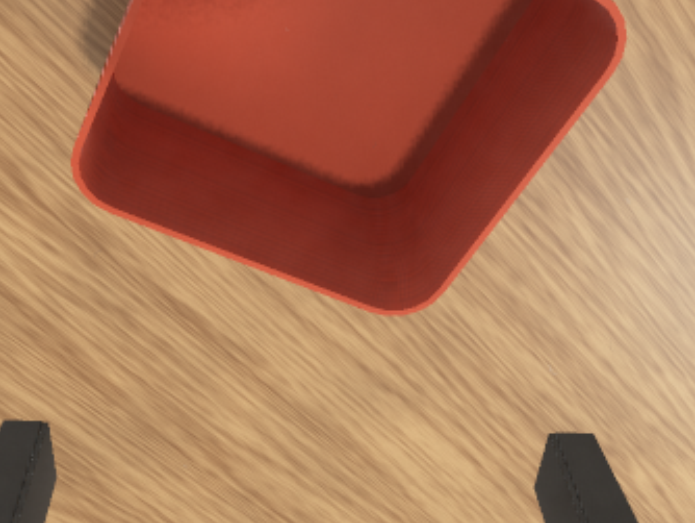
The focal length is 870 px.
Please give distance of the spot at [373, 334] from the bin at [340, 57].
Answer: 12.1 centimeters
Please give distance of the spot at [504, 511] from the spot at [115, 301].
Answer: 21.1 centimeters
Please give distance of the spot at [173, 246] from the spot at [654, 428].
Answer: 22.2 centimeters
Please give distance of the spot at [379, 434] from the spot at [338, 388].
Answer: 3.4 centimeters
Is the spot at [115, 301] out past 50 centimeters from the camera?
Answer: No
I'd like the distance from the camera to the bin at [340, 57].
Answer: 27.2 centimeters
